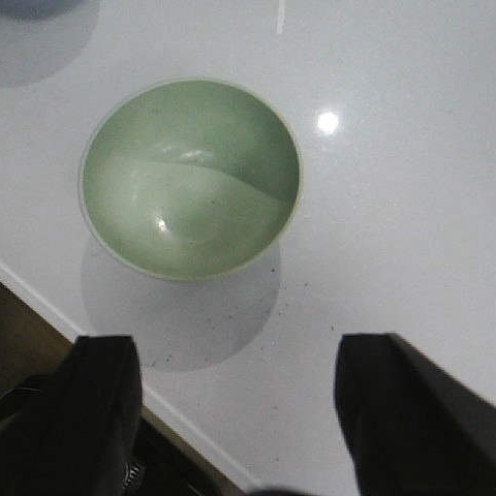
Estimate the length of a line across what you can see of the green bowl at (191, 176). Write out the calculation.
Physical span ≈ 12.9 cm
Edge pixels: (81, 179), (299, 179)
Span in pixels = 299 - 81 = 218 px
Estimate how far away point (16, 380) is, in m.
1.13
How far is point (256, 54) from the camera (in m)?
0.40
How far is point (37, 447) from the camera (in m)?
0.08
